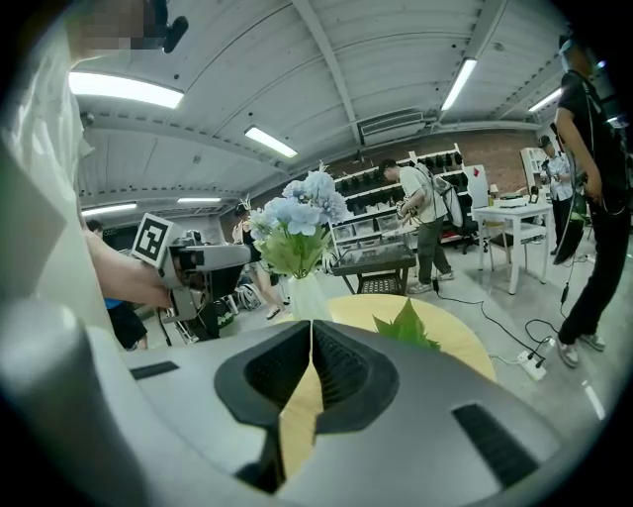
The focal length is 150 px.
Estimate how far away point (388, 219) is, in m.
2.677
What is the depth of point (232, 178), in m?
3.497
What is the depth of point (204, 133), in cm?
162.0
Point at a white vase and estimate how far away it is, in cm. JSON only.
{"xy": [309, 303], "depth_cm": 24.2}
